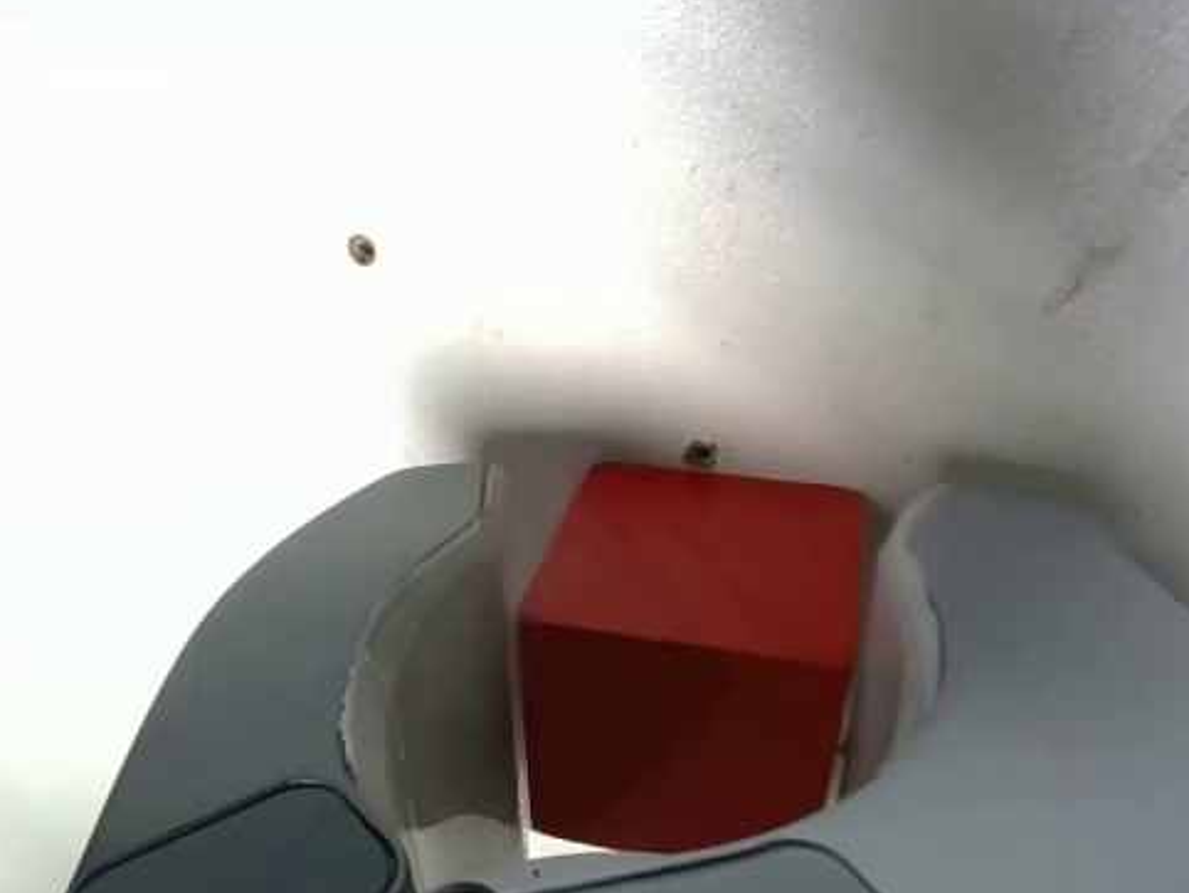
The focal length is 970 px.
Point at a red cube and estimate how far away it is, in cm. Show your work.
Pixel: (691, 600)
Edge pixels: (520, 647), (849, 679)
Span in pixels = √((849 − 520)² + (679 − 647)²) = 331 px
Actual span ≈ 3.8 cm
Distance from the camera = focal length × actual span ÷ span in pixels = 970 × 3.8 ÷ 331 = 11.1 cm
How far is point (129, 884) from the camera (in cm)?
7.0
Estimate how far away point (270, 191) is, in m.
0.140
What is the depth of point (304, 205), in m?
0.140
